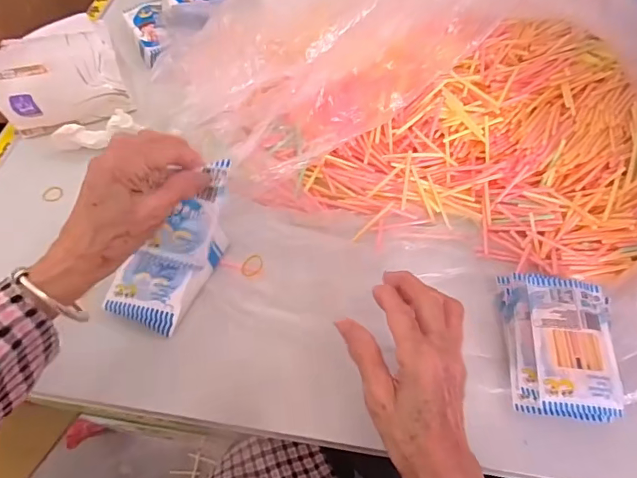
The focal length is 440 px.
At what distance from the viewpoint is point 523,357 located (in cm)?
34.8

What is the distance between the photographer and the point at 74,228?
29.3 cm

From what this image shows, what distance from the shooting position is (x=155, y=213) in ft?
1.056

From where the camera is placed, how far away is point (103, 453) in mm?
918

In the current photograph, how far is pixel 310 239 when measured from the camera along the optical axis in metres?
0.410

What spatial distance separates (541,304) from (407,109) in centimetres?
23.7

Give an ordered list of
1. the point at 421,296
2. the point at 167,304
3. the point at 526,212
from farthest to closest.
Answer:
1. the point at 526,212
2. the point at 167,304
3. the point at 421,296

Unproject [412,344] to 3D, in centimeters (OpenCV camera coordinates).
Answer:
(6.1, 6.8, 28.4)

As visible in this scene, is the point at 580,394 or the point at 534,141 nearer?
the point at 580,394

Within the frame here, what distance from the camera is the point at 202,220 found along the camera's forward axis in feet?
1.217

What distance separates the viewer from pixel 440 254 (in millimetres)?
412

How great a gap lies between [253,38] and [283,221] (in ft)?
0.540

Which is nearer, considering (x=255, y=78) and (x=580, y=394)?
(x=580, y=394)

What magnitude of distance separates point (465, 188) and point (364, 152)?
112mm

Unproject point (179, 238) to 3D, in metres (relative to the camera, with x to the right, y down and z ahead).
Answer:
(-0.119, 0.000, 0.378)

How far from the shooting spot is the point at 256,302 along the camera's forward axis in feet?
1.342

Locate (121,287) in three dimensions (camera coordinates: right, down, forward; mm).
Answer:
(-175, 43, 392)

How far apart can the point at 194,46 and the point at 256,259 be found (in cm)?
20.8

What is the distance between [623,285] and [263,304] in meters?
0.323

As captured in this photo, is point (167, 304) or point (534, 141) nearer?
point (167, 304)

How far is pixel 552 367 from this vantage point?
33.2cm

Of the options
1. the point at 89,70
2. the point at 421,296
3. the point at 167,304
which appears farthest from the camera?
the point at 89,70
